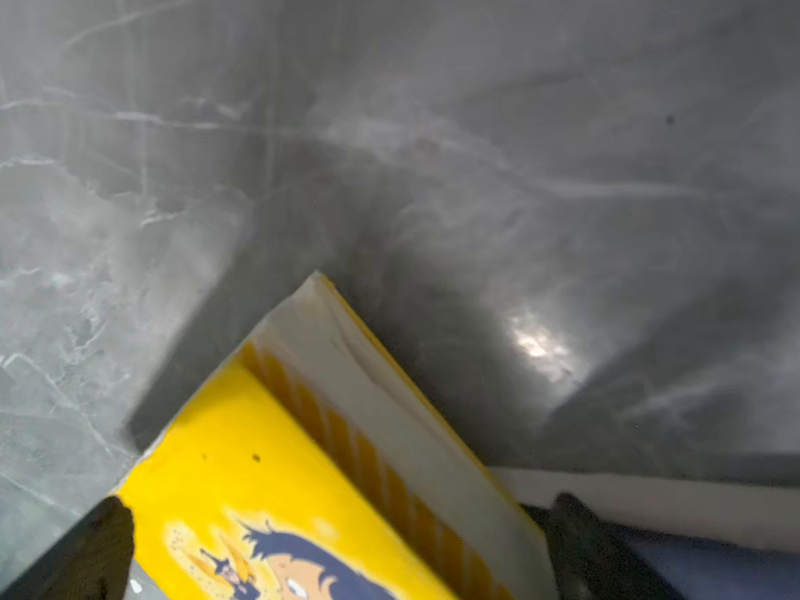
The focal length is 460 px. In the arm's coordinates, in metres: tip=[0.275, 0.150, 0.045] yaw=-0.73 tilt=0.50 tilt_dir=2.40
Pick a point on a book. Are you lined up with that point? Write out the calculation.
Book: at (338, 546)
Where the gripper would land: (328, 517)
Offset right in the image ≈ 0.003 m
Offset up in the image ≈ -0.006 m
Image right, in the arm's axes = (cos(yaw), sin(yaw)) = (cos(-0.73), sin(-0.73)) = (0.745, -0.667)
Image up, in the arm's axes = (-sin(yaw), cos(yaw)) = (0.667, 0.745)
Move = offset right × image right + offset up × image up = 0.003 × (0.745, -0.667) + (-0.006) × (0.667, 0.745) = (-0.002, -0.006) m
New position = tip + move = (0.275, 0.150) + (-0.002, -0.006) = (0.273, 0.144) m
Distance to move = √((-0.002)² + (-0.006)²) = 0.006 m
Lined up (within 0.02 m)? 0.006 < 0.02, so yes
